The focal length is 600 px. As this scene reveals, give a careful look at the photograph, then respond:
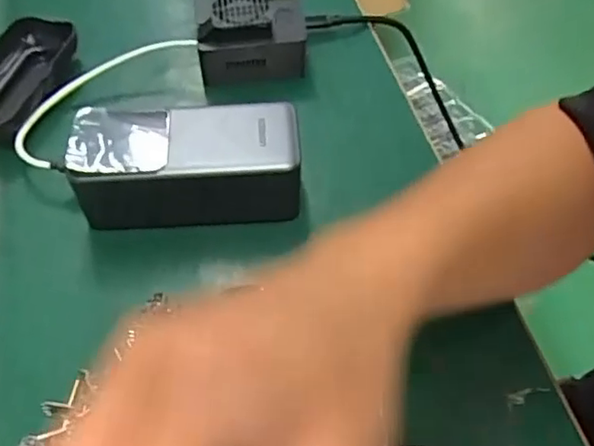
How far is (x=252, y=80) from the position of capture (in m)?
0.427

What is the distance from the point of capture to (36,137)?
389 millimetres

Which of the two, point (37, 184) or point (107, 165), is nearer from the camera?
point (107, 165)

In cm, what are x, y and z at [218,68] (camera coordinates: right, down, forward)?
(-5.5, -10.9, 42.0)

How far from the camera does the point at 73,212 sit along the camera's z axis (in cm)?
36.9

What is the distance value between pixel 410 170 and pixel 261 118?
0.107 metres

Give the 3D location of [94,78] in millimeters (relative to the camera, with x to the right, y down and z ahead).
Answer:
(-143, -102, 417)

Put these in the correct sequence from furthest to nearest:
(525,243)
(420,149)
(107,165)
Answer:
(420,149), (107,165), (525,243)

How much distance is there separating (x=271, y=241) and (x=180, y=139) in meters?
0.081

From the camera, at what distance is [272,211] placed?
14.12 inches

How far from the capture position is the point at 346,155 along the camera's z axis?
40.2 centimetres

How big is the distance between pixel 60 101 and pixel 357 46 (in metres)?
0.222

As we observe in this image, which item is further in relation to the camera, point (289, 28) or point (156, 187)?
point (289, 28)

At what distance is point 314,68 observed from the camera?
0.435m

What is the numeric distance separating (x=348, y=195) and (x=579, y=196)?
126 mm

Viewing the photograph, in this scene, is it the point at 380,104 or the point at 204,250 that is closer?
the point at 204,250

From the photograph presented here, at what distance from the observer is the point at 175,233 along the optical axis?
1.189 ft

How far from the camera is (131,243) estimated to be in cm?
36.0

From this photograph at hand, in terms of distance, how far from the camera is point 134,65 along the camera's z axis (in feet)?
1.386

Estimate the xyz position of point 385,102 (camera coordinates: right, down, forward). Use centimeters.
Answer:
(6.1, -8.5, 42.9)

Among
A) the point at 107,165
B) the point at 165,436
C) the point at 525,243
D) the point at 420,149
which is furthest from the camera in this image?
the point at 420,149

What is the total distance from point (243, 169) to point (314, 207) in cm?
5.7

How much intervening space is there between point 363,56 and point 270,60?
78 millimetres
